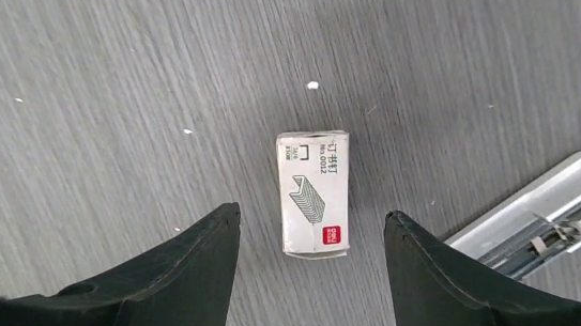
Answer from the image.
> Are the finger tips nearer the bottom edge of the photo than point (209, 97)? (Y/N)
Y.
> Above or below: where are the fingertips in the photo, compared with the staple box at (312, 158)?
Below.
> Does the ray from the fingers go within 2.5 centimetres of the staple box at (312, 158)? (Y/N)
Y.
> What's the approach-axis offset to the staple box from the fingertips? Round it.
4 centimetres.
